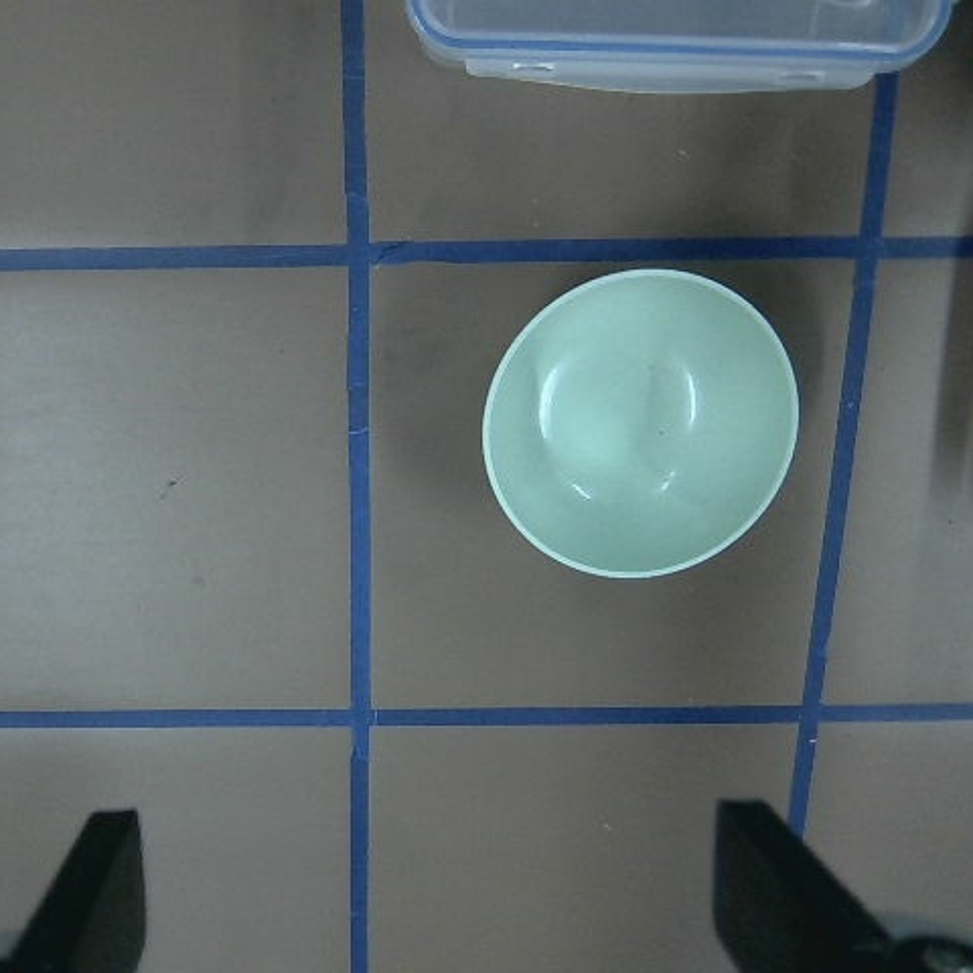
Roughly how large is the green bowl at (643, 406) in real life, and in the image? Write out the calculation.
Physical span ≈ 13.5 cm
Edge pixels: (483, 423), (797, 423)
Span in pixels = 797 − 483 = 314 px
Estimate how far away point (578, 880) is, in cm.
52.4
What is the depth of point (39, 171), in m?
0.43
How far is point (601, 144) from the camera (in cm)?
43.0
